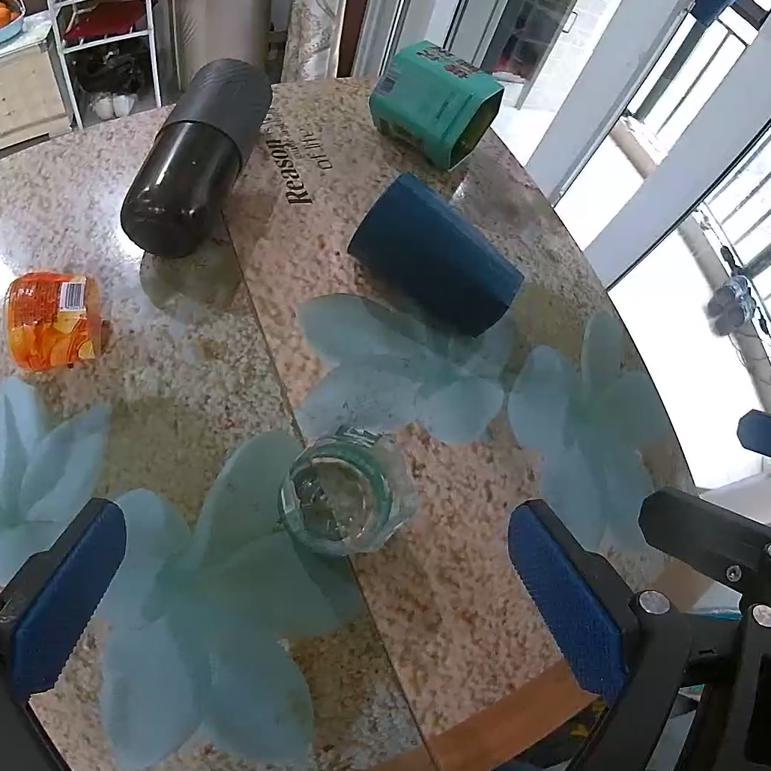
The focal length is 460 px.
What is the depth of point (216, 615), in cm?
24.4
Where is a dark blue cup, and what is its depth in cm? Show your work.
Position in the image: (434, 268)
Endpoints: (372, 205), (502, 317)
Size in pixels = sqrt((502 - 372)^2 + (317 - 205)^2) = 172 px
True size: about 11.5 cm
Depth = focal length * true size / size in pixels = 460 * 11.5 / 172 = 30.8 cm
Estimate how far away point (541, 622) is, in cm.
26.4
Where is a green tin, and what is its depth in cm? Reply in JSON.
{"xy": [434, 103], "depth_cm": 33.8}
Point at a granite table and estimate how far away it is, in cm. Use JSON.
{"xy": [199, 399], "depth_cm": 29.4}
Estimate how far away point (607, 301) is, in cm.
38.1
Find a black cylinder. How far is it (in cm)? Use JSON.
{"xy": [195, 167], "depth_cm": 29.0}
